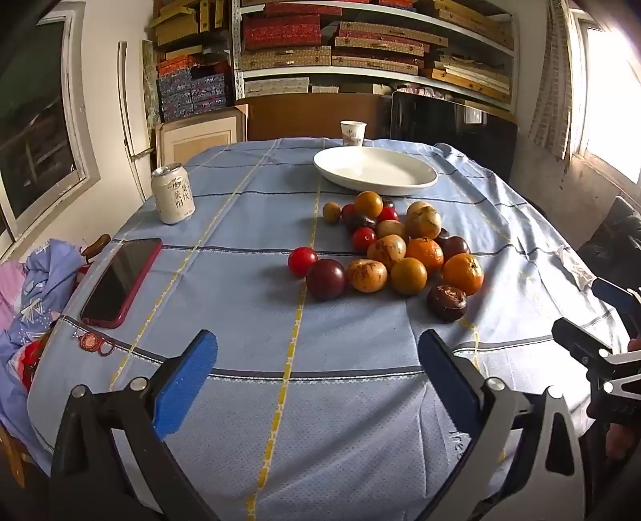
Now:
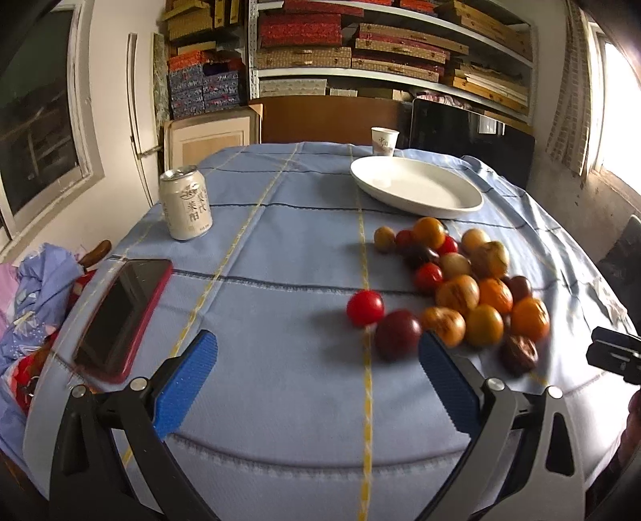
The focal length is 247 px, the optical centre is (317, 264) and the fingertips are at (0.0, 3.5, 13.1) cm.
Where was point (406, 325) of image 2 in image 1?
[328, 270]
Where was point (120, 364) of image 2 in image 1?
[117, 312]
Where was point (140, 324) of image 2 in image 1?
[134, 284]
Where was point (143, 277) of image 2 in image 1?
[138, 252]
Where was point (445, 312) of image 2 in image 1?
[368, 262]
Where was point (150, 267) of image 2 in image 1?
[144, 245]
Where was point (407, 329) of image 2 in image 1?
[329, 272]
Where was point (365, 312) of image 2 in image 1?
[301, 264]
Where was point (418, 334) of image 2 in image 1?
[340, 277]
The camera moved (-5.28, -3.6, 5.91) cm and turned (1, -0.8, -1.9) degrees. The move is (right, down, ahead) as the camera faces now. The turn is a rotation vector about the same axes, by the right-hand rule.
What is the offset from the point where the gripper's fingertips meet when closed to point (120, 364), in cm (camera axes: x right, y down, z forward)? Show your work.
Same point in image 1: (117, 312)
Lens distortion: too large to triangulate
Estimated depth ~ 15.0 cm
Right of the camera ~ -17.1 cm
Down from the camera ~ 8.8 cm
From the fingertips = (right, down, depth) - fingertips = (-17.1, 8.8, 15.0) - (0.0, 3.5, 13.1) = (-17.1, 5.3, 1.9) cm
Is that point where the fingertips would close? no
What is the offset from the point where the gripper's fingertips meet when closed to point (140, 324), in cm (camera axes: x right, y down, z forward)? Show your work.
Same point in image 1: (134, 284)
Lens distortion: too large to triangulate
Estimated depth ~ 18.6 cm
Right of the camera ~ -16.9 cm
Down from the camera ~ 5.7 cm
From the fingertips = (right, down, depth) - fingertips = (-16.9, 5.7, 18.6) - (0.0, 3.5, 13.1) = (-16.9, 2.2, 5.5) cm
Is that point where the fingertips would close? no
